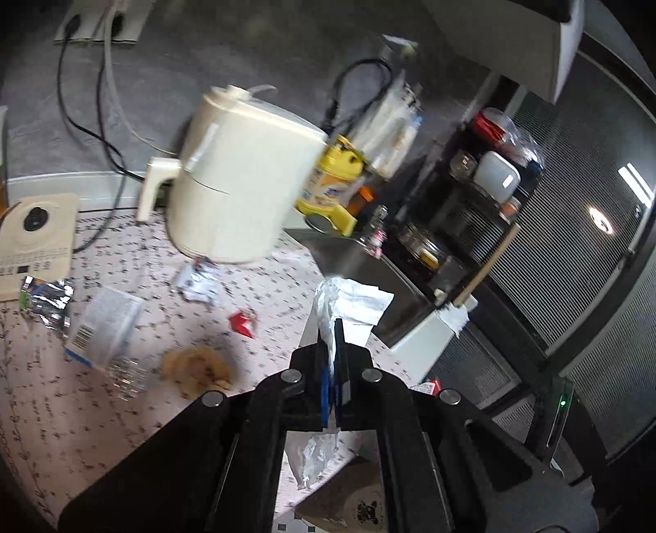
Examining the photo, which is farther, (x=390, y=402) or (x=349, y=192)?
(x=349, y=192)

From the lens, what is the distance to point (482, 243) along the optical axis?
826 millimetres

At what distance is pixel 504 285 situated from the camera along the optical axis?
77.7cm

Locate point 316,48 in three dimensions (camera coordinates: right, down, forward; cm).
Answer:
(-2.5, -48.2, 41.5)

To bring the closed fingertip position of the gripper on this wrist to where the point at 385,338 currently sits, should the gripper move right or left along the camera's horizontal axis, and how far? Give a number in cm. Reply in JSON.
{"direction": "right", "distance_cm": 11.4}

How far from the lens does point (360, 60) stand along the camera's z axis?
493 millimetres

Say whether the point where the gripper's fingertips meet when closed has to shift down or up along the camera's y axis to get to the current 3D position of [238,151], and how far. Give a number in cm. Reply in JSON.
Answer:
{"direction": "up", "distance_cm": 17.5}

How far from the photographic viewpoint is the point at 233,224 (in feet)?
1.157

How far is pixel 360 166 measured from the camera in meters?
0.723

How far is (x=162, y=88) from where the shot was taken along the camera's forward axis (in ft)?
0.973

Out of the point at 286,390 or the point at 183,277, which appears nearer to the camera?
the point at 286,390

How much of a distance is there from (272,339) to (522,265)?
2.903ft

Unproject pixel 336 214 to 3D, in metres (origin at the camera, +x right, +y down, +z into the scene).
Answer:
(0.028, -0.149, 0.758)

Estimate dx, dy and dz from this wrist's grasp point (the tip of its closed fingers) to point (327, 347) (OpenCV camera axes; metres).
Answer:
(0.000, 0.000, -0.030)

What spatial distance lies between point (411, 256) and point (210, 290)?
0.602 meters

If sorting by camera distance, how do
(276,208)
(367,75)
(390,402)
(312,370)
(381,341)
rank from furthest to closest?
(367,75) → (381,341) → (276,208) → (312,370) → (390,402)

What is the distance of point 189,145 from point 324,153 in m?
0.406

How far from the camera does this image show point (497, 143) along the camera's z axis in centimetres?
56.4

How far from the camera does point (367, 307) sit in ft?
0.495

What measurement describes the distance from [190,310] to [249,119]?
0.260 m

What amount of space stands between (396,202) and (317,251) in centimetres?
33.4

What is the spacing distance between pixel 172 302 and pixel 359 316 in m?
0.277

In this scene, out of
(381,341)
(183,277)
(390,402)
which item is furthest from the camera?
(381,341)

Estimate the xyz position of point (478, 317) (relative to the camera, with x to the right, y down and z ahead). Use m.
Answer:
(0.560, 0.200, 0.800)

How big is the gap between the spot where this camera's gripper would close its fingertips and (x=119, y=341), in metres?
0.237

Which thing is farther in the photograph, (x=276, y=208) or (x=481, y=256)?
(x=481, y=256)

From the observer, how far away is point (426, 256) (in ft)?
2.303
